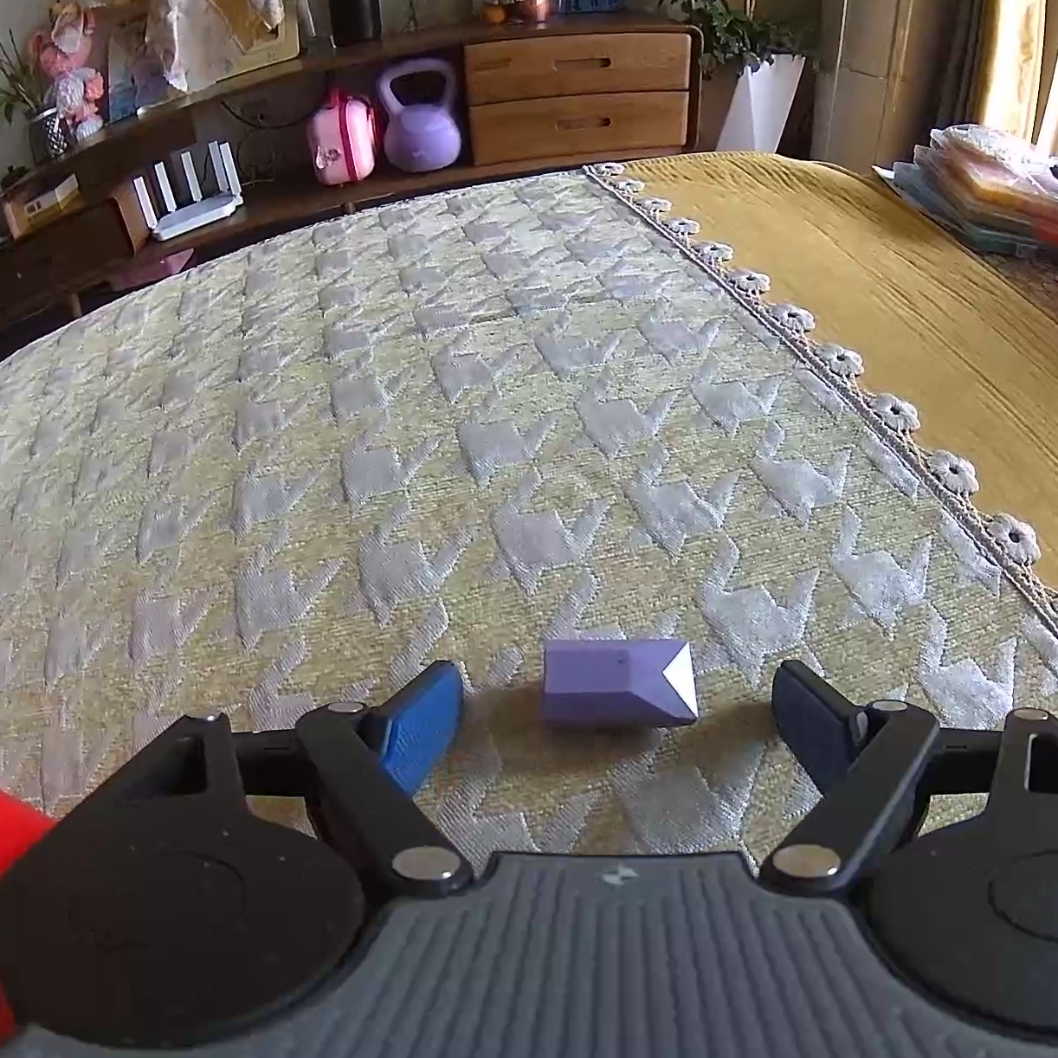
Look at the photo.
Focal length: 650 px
What length does the purple block at x=617, y=683 have? Reply in plain English.
It's about 3.7 cm long.

The purple block at x=617, y=683 width? Reply in plain English.
Around 2.2 cm across.

Do you think the quilt at x=452, y=425 or the purple block at x=617, y=683 is closer to the camera? Reply in plain English.
Going with the purple block.

